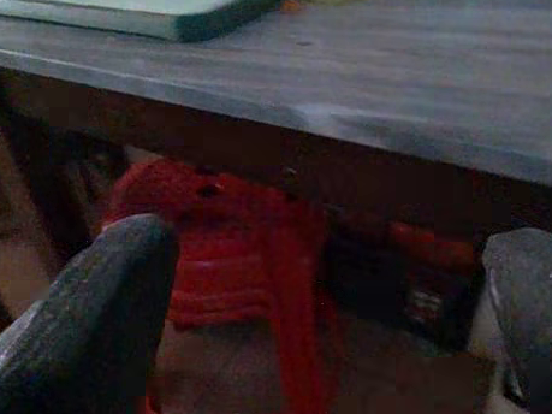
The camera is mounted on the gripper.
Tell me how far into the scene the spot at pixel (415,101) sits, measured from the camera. ~0.285 m
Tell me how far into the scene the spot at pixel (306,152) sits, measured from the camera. ~0.312 m
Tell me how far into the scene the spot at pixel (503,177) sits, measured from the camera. ~0.247 m
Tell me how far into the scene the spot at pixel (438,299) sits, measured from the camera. ~0.943 m
